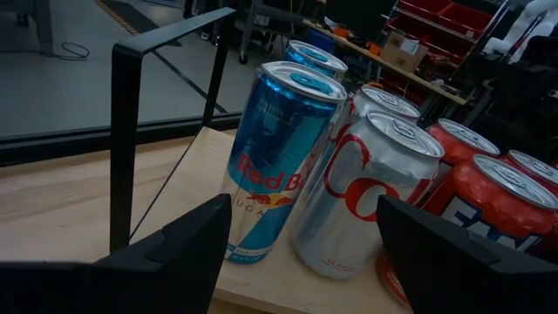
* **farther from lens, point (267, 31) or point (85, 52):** point (267, 31)
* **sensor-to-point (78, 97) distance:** 1.78 m
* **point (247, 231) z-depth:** 0.19 m
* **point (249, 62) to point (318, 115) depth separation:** 3.49 m
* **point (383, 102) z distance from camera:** 0.23 m
